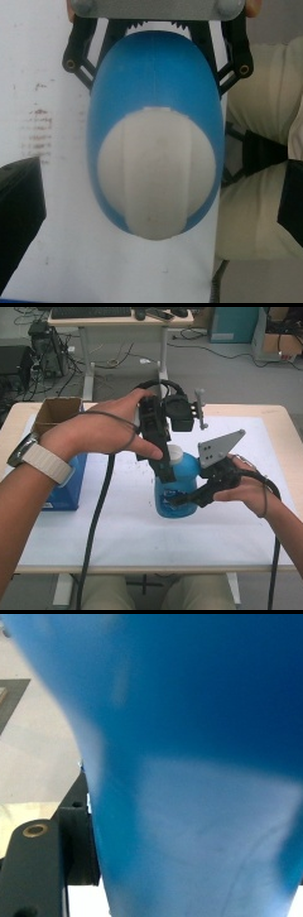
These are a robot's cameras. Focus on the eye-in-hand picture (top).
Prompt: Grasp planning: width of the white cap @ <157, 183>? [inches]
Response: Roughly 1.4 inches

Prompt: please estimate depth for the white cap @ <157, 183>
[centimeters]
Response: Roughly 7.9 centimeters

